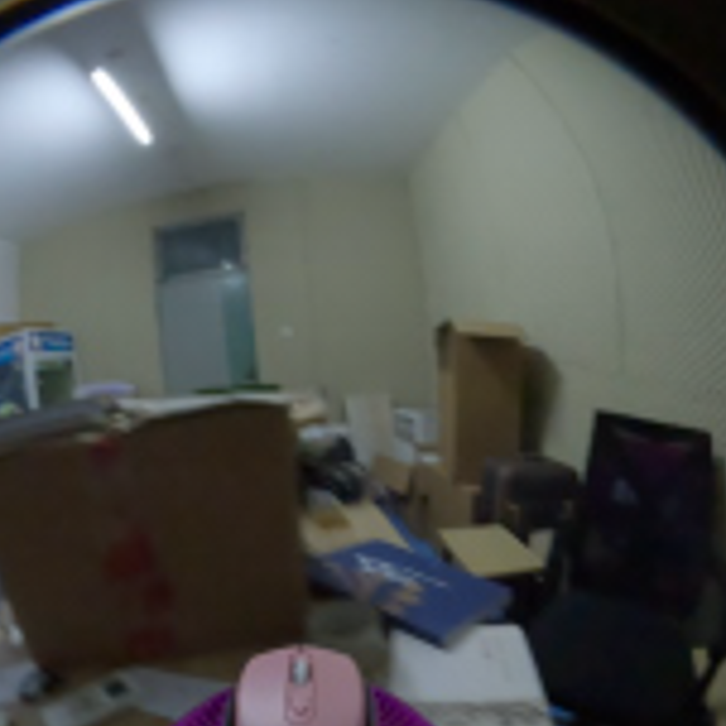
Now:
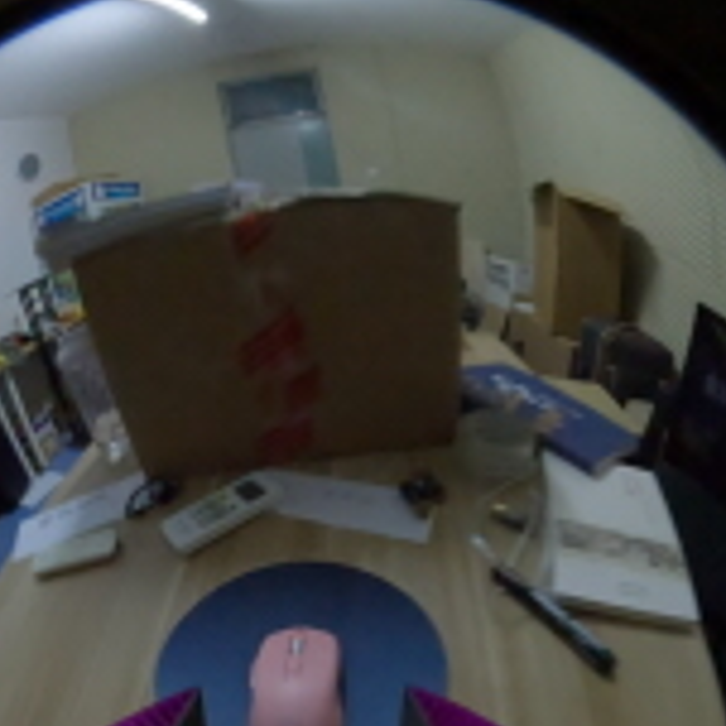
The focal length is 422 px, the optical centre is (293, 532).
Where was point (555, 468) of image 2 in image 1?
[403, 648]
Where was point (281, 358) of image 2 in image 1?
[137, 569]
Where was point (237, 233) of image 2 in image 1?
[95, 453]
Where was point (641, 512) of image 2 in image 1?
[498, 672]
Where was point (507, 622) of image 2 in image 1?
out of view
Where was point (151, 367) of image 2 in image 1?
[32, 572]
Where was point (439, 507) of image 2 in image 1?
hidden
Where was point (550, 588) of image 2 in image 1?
out of view
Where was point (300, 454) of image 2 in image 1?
[165, 652]
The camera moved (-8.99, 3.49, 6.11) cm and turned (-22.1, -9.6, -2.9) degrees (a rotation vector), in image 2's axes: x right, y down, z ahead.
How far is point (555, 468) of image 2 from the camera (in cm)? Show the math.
Match in image 1: (403, 648)
Lens distortion: too large to triangulate
Depth ≈ 42.1 cm
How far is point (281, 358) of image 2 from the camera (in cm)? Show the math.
Match in image 1: (137, 569)
Lens distortion: too large to triangulate
Depth ≈ 42.7 cm
